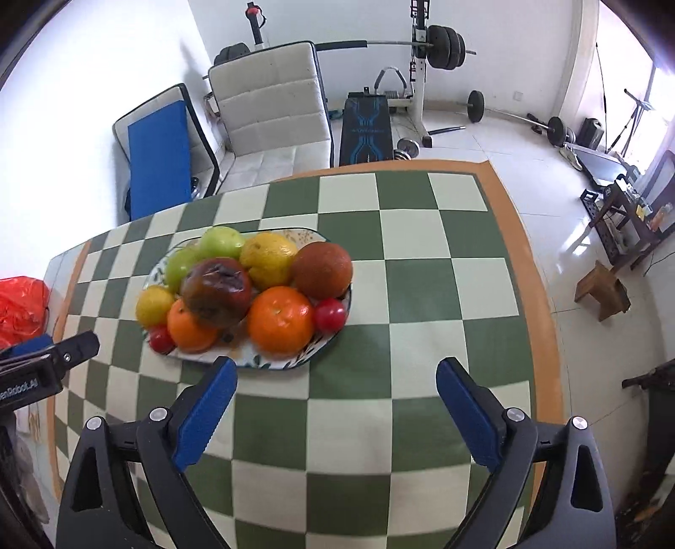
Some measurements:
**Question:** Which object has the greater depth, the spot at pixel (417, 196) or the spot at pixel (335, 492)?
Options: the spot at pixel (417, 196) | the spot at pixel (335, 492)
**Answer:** the spot at pixel (417, 196)

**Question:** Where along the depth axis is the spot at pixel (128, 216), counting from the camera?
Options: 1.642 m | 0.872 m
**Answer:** 0.872 m

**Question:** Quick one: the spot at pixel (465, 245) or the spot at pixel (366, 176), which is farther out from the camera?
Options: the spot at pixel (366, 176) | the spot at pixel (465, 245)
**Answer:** the spot at pixel (366, 176)

